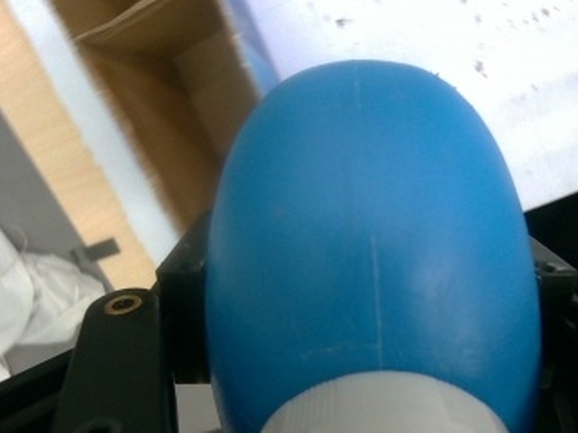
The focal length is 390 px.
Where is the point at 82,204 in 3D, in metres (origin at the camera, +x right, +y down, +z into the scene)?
(-0.249, -0.014, 0.485)

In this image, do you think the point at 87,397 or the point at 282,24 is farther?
the point at 282,24

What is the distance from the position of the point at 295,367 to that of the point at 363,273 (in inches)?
0.71

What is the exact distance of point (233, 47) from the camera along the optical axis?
40.0cm

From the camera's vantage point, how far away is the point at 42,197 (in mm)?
1247

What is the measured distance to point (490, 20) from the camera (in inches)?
14.46

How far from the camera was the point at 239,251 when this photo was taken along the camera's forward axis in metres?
0.07

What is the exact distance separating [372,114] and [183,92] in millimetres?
371

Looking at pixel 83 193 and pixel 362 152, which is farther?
pixel 83 193

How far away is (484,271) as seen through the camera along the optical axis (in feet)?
0.21

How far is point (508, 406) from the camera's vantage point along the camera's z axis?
0.202 feet

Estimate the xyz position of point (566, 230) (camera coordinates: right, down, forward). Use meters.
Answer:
(0.379, 0.018, 0.513)

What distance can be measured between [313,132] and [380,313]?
35mm

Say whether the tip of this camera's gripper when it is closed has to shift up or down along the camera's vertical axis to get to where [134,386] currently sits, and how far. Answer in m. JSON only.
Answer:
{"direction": "down", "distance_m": 0.016}

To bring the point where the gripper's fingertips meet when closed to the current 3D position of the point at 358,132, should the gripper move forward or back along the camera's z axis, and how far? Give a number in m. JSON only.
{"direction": "back", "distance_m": 0.041}

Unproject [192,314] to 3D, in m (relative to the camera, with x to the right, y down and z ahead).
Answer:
(-0.019, 0.020, 0.080)

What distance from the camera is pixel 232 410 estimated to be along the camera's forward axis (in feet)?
0.23

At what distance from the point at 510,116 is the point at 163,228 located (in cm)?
40.1

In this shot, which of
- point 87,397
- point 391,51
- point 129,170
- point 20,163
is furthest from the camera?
point 20,163

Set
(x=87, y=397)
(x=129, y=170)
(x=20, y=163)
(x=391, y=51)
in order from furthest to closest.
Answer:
(x=20, y=163) → (x=129, y=170) → (x=391, y=51) → (x=87, y=397)

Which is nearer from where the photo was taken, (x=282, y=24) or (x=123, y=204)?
(x=282, y=24)

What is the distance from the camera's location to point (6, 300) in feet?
4.13

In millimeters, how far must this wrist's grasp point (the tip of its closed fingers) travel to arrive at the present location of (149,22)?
250

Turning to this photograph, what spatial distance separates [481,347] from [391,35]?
0.38 m

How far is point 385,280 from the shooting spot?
61mm

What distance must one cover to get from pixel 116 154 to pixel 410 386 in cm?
45.9

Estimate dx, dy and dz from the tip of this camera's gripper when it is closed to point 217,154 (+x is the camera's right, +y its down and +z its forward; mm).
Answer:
(-91, -75, 313)
